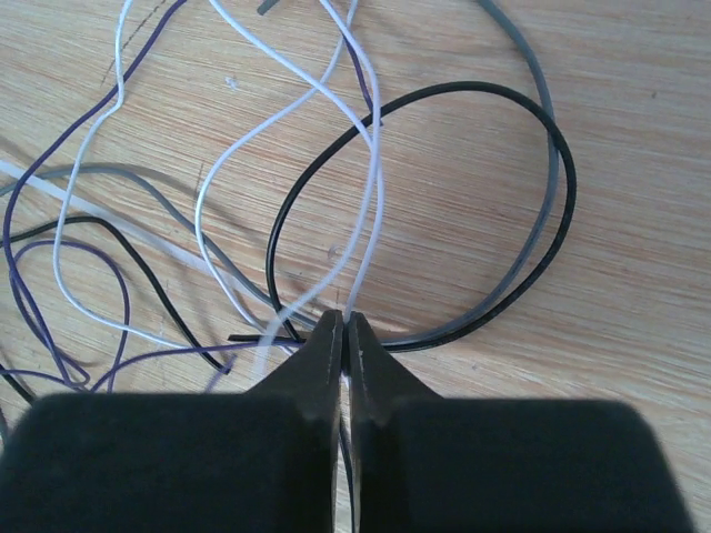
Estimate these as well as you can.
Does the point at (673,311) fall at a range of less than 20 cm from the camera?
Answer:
yes
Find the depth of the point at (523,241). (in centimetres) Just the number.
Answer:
14.1
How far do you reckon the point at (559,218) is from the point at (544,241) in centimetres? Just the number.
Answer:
0.8
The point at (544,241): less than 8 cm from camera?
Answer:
no
